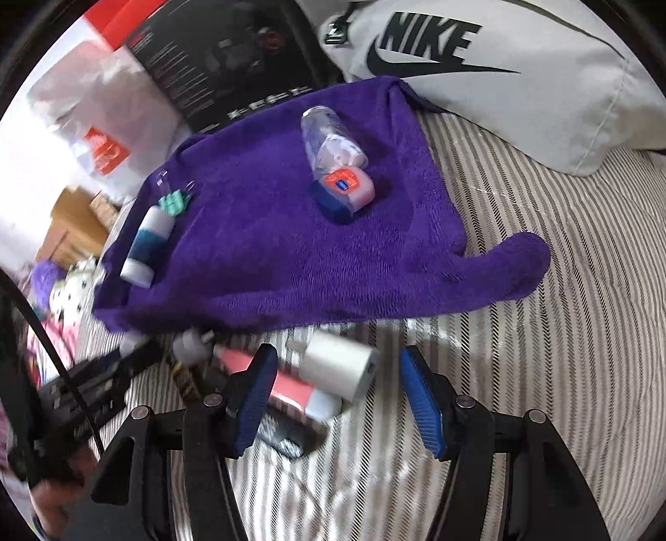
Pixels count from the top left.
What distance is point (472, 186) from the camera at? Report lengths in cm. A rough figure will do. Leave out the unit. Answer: 15
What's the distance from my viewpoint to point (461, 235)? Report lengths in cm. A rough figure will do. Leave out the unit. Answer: 10
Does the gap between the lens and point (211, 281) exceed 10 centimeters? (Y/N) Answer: Y.
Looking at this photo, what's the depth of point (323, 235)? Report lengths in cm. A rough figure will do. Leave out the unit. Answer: 16
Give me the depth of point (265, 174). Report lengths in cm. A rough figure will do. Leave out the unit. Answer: 21
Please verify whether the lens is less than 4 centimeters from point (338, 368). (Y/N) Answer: N.
